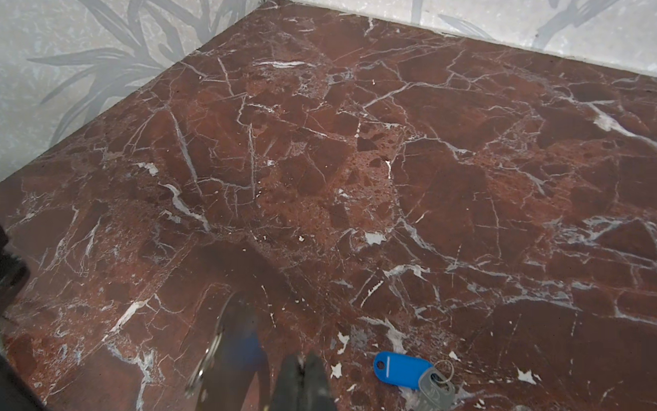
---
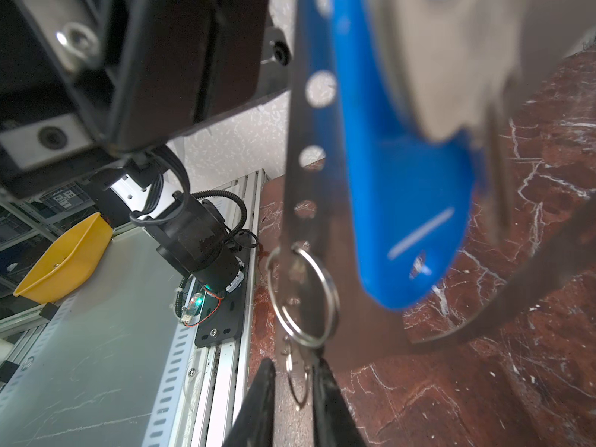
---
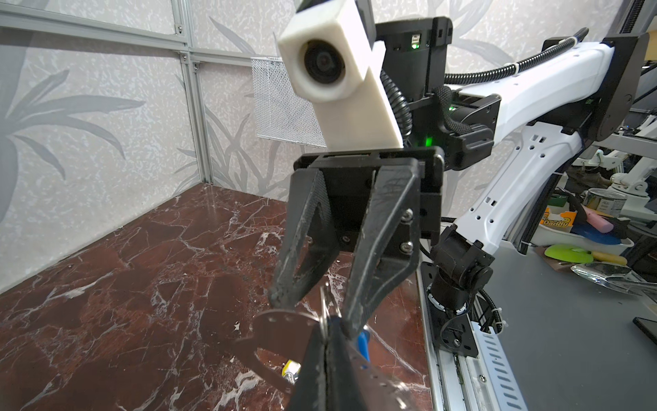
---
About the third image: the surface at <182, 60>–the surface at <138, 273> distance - 0.566 metres
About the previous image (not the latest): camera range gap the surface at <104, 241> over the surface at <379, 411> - 0.439 metres
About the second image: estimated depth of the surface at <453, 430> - 0.204 metres
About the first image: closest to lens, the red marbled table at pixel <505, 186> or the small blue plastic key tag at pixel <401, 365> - the small blue plastic key tag
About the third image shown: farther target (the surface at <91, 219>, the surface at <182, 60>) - the surface at <182, 60>
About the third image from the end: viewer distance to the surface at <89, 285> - 0.375 metres
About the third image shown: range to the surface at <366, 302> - 0.110 metres
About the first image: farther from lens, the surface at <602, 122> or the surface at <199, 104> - the surface at <199, 104>
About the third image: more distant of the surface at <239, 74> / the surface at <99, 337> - the surface at <239, 74>
